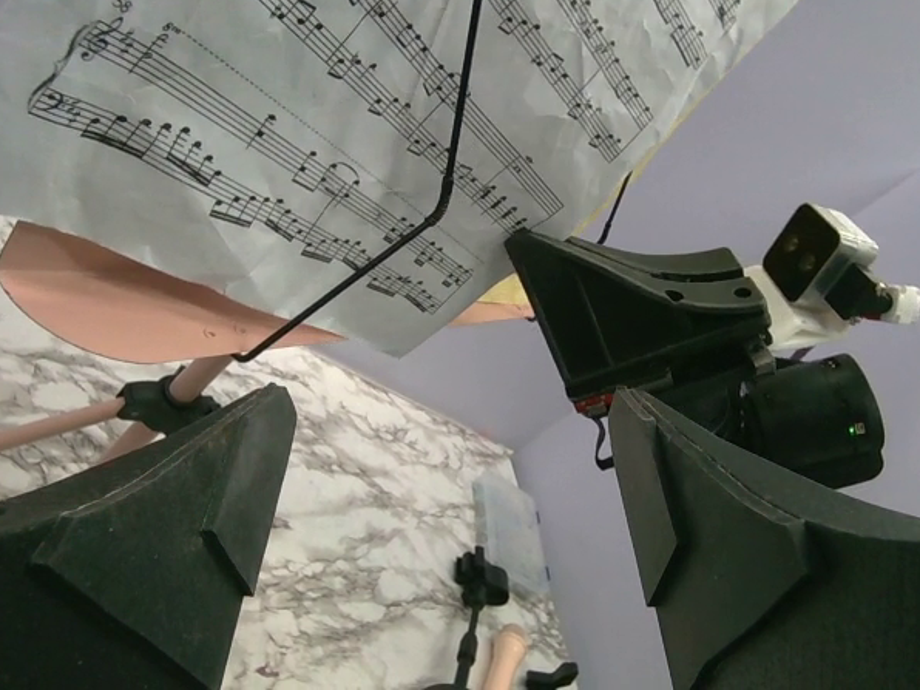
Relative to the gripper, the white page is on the left.
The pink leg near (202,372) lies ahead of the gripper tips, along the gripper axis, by 158 mm.
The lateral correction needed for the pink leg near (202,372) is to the left.
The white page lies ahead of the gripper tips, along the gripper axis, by 81 mm.
